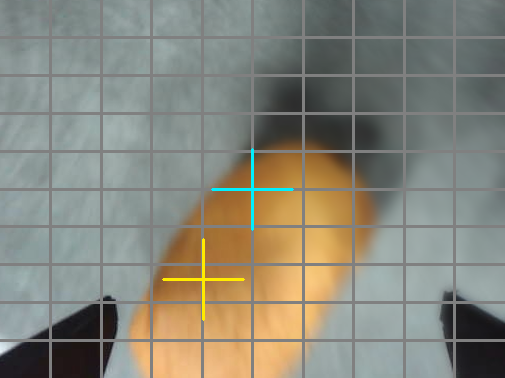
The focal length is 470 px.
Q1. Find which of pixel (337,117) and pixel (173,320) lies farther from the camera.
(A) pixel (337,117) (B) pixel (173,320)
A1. (A)

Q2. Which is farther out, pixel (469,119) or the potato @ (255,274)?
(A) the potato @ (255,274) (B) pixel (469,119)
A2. (B)

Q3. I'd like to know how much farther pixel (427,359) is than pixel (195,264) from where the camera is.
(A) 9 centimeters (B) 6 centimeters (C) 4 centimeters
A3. (C)

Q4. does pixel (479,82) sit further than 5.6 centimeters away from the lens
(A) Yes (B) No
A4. (A)

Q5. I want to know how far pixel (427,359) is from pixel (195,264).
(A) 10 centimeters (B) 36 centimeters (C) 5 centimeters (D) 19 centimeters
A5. (A)

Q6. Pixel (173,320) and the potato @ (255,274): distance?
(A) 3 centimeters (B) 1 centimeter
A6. (A)

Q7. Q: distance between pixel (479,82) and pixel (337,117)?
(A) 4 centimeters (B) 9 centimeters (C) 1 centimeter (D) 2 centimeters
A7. (A)

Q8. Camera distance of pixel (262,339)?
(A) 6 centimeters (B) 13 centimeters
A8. (B)

